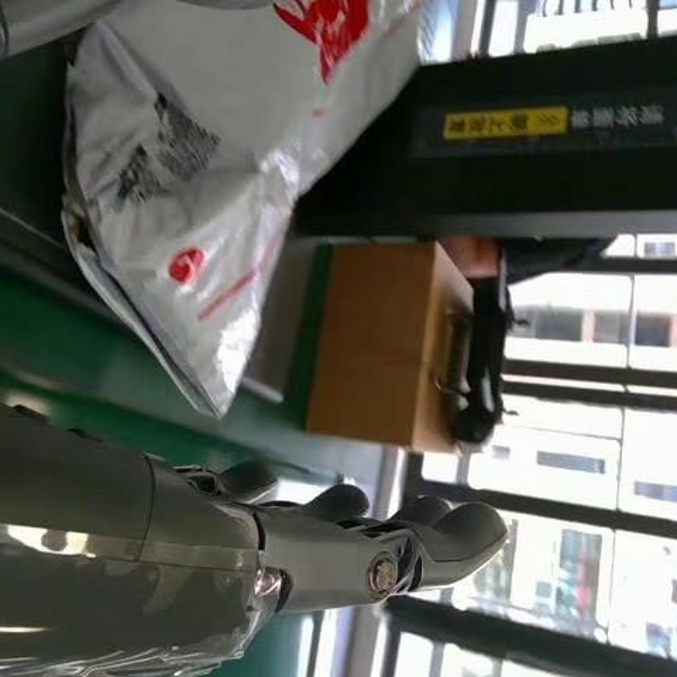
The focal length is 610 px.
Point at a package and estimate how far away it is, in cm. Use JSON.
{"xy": [200, 185], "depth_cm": 30.0}
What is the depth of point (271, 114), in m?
0.317
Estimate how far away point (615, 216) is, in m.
0.430
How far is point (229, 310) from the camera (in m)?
0.349
